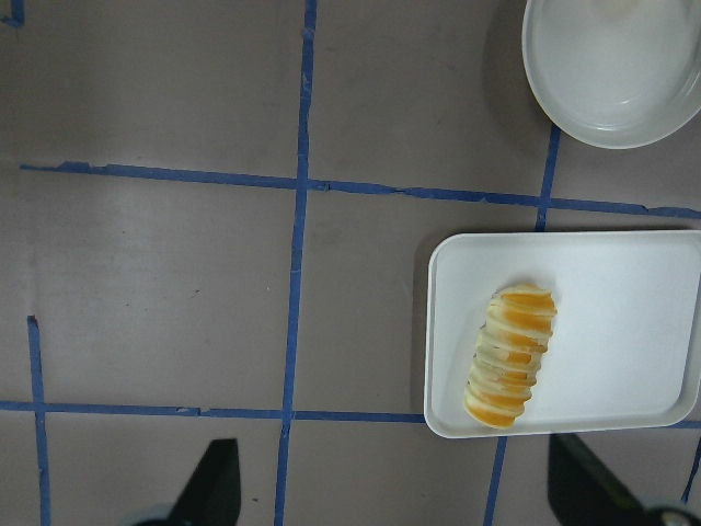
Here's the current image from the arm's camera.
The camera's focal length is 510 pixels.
What distance is the spot at pixel column 269, row 203 from the camera at (centimetres)? Tell me briefly. Roughly 47.5 cm from the viewpoint.
how far is it the spot at pixel column 254, row 506 to the spot at pixel column 269, row 203
Answer in centimetres. Tell me briefly. That's roughly 32.9 cm.
So which is further, the spot at pixel column 671, row 261 or the spot at pixel column 23, row 162? Tell me briefly. Farther: the spot at pixel column 671, row 261
Guess how far the spot at pixel column 30, row 458 is from the lens. Answer in centimetres. Tell me briefly. About 51.3 cm from the camera.
What distance separates the spot at pixel column 107, row 386 from the camera (centimetres)? Tell me briefly. Its depth is about 50.3 cm.
Work out how far the spot at pixel column 254, row 506 is from the camera's viewpoint. Answer in centimetres. Tell me briefly. Somewhere near 55.0 cm.
Estimate depth: the spot at pixel column 412, row 506. Answer in centimetres. Tell me briefly. About 56.7 cm.
Say how far the spot at pixel column 23, row 162 is from the spot at pixel column 30, row 458. Answer in centimetres. Tell me briefly. Around 29.7 cm.
